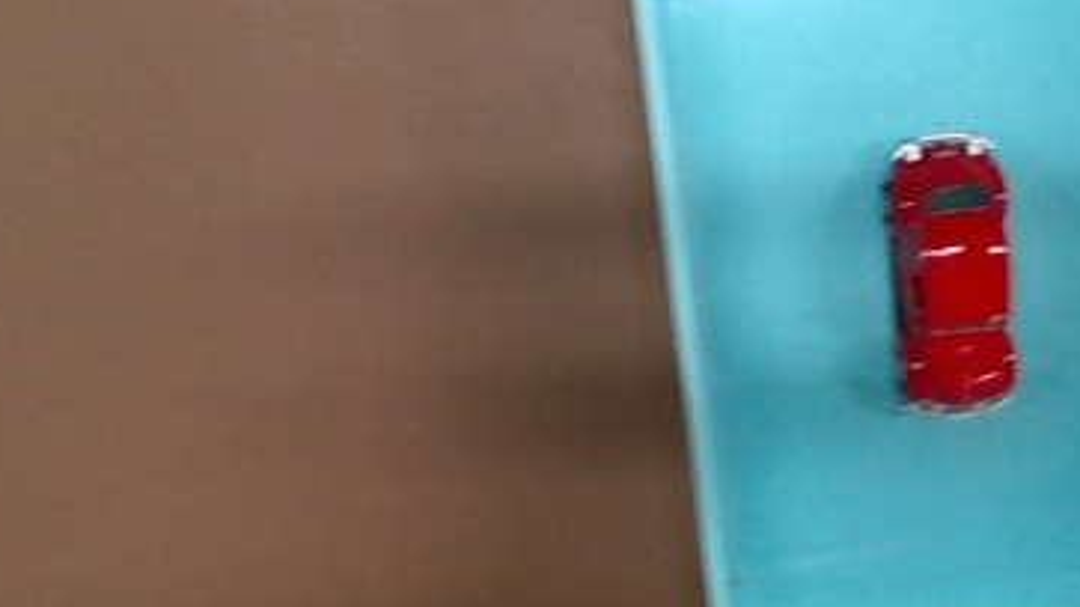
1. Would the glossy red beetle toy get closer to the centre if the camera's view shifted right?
yes
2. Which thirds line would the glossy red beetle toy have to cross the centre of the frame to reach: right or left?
left
